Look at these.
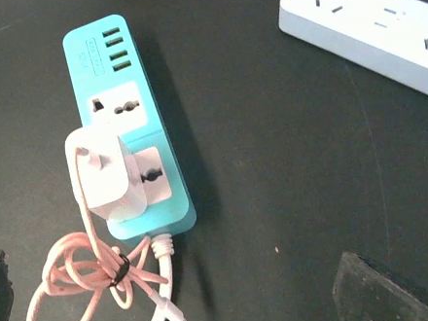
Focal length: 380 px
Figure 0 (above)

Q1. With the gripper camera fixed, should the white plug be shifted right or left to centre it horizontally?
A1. Right

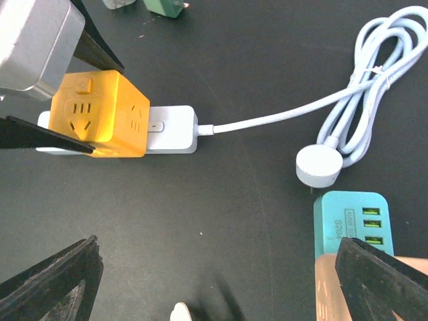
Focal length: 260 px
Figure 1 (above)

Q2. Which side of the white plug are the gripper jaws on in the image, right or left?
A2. Left

